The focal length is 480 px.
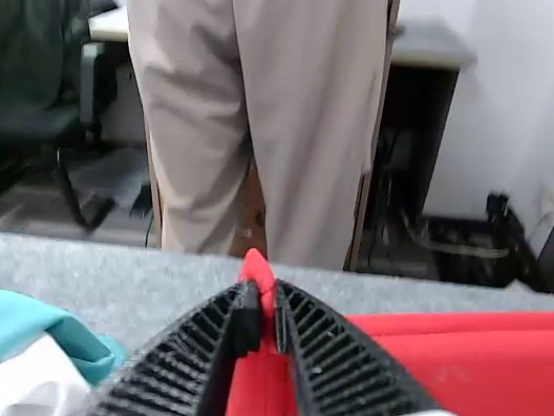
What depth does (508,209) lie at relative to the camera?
129.1 centimetres

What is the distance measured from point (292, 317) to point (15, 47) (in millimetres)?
1581

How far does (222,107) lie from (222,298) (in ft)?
1.83

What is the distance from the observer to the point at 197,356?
0.324 feet

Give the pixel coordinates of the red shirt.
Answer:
(503,382)

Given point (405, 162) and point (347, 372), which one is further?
point (405, 162)

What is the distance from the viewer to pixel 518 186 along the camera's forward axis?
1.23 m

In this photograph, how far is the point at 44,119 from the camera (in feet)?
4.50

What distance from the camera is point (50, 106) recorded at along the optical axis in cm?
144.9

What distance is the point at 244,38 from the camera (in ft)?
1.98

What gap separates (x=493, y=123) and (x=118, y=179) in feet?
3.99

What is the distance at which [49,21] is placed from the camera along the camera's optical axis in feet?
4.59

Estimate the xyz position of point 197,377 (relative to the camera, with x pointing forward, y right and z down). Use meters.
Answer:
(0.092, -0.015, 0.032)

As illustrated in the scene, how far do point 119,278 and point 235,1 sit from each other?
361 mm

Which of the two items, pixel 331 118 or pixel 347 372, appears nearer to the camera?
pixel 347 372

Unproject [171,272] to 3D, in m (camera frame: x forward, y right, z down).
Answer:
(0.433, -0.096, 0.059)

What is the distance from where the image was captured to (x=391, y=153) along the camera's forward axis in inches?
53.33

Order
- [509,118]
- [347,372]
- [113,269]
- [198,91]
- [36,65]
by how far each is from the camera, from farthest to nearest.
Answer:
[36,65] → [509,118] → [198,91] → [113,269] → [347,372]
